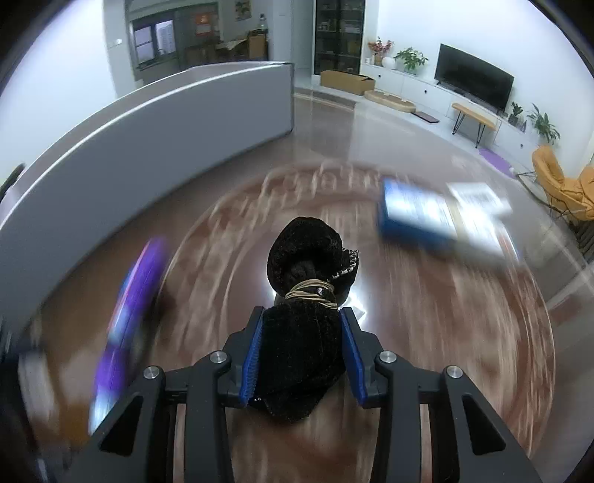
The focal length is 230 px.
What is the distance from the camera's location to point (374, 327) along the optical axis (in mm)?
134

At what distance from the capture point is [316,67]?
252.8 cm

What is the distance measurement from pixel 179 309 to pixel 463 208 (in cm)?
24.8

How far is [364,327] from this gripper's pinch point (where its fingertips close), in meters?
0.039

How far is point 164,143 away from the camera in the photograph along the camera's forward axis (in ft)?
0.568

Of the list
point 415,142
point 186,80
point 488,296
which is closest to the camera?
point 488,296

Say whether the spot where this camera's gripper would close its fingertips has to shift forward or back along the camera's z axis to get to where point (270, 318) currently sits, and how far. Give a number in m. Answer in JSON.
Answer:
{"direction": "back", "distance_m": 0.026}

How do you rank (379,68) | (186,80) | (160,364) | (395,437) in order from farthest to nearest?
1. (379,68)
2. (186,80)
3. (160,364)
4. (395,437)

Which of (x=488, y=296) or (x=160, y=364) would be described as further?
(x=488, y=296)

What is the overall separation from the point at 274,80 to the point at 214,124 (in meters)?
0.092

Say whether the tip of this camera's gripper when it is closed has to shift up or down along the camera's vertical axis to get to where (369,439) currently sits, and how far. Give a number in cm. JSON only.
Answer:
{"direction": "down", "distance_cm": 6.5}

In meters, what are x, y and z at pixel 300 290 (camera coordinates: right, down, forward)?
(0.000, 0.017, 0.114)

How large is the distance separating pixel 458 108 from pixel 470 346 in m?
2.400

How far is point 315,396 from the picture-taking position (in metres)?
0.095

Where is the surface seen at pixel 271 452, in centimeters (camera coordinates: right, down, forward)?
(-1.6, 10.6, 8.9)

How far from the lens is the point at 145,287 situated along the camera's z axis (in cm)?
11.7

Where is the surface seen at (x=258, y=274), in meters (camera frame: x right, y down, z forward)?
(-0.029, 0.013, 0.156)

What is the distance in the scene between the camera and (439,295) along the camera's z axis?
14.6 centimetres

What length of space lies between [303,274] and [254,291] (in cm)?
4.6

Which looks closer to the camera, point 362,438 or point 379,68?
point 362,438

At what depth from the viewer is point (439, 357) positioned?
119mm

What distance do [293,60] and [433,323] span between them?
4153 millimetres

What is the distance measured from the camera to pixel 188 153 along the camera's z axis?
0.202 m

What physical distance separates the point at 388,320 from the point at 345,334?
55mm

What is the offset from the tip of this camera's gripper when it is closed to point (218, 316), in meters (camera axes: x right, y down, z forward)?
(-0.054, 0.003, 0.008)

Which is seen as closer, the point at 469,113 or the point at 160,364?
the point at 160,364

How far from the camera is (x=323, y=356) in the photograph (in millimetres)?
94
